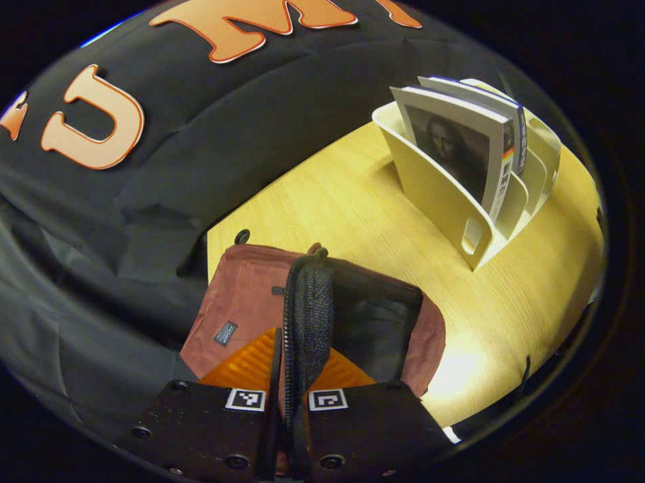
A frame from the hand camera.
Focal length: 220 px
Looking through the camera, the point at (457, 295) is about 27.9 centimeters away.
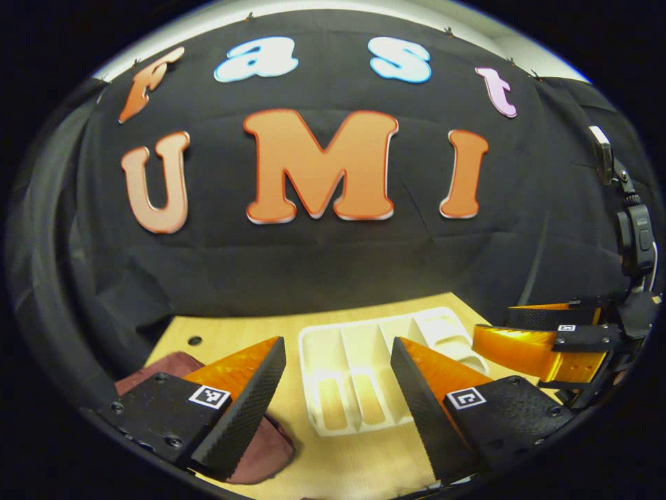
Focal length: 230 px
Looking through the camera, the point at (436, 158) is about 50.5 centimeters away.
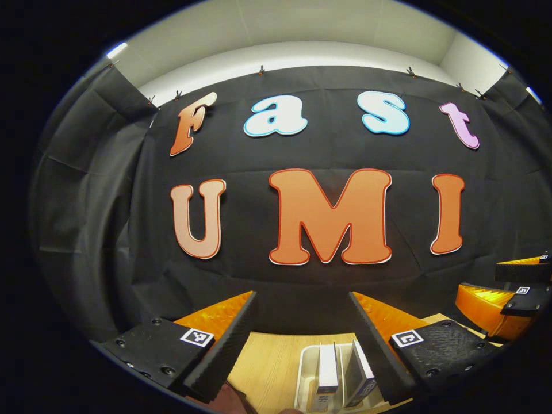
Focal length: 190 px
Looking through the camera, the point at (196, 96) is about 76.3 centimeters away.
